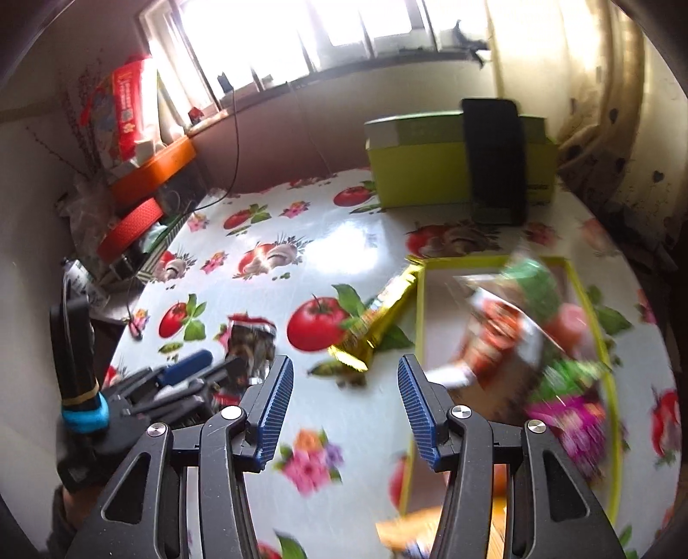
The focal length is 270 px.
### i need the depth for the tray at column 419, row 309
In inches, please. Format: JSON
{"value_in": 7.9}

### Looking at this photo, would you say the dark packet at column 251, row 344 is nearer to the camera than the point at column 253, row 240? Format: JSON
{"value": true}

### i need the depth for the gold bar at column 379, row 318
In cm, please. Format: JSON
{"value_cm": 22.3}

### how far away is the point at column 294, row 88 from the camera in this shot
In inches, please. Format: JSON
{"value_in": 18.3}

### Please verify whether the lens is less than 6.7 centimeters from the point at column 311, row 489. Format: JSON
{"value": false}

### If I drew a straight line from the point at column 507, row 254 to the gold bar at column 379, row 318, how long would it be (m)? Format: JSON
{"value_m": 0.169}

